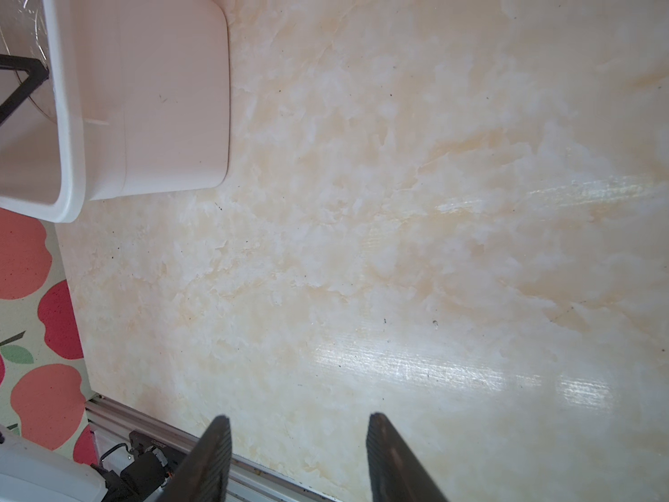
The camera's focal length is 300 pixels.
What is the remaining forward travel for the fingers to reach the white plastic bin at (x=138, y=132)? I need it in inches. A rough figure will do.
That'd be 8 in.
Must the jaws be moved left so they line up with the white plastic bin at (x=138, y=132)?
yes
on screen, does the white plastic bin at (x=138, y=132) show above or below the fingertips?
The white plastic bin at (x=138, y=132) appears above the fingertips in the image.
